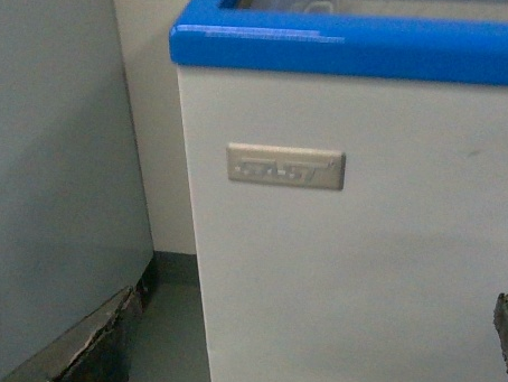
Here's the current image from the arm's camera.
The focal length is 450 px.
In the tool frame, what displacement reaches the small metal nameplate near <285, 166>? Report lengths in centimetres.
0.3 cm left, 4.5 cm down, 17.8 cm forward
